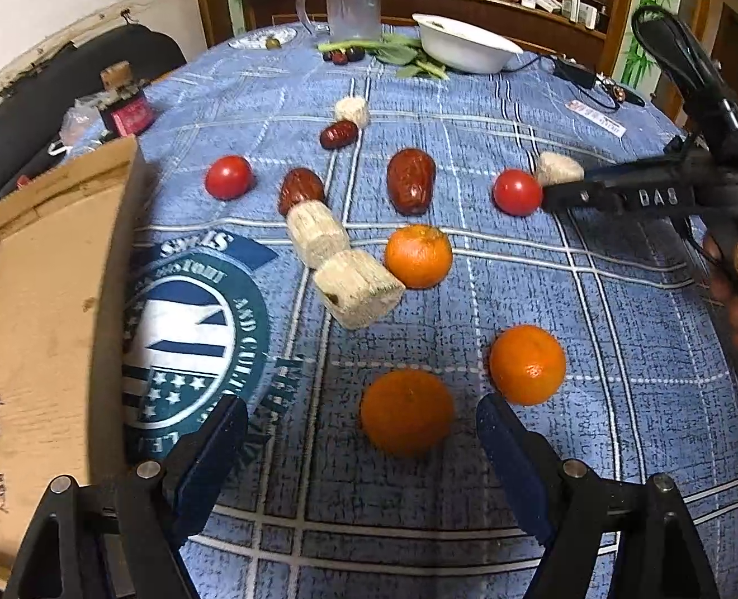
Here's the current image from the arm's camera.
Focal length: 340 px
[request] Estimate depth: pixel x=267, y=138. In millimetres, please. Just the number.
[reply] 256
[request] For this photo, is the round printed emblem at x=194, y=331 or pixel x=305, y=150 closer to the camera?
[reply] round printed emblem at x=194, y=331
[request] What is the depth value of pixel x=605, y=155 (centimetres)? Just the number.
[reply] 26.7
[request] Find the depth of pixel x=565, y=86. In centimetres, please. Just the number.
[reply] 38.7
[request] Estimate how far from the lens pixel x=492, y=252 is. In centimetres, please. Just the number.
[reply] 18.6
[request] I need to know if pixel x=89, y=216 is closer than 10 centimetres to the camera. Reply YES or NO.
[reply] NO
